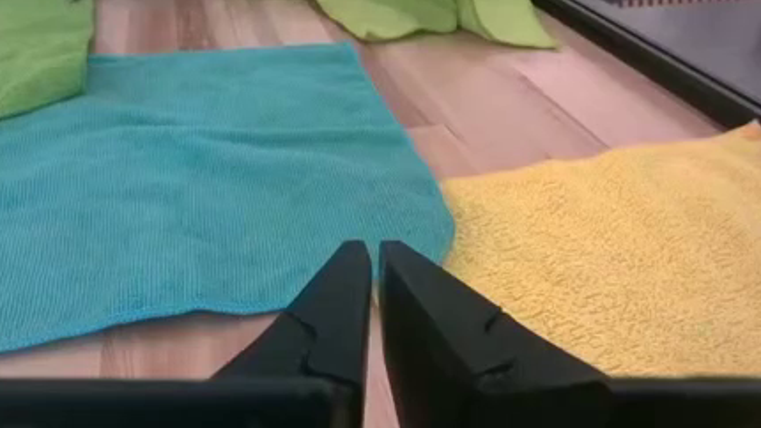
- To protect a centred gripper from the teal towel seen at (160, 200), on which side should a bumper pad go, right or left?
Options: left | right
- left
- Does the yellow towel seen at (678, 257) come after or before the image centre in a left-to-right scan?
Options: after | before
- after
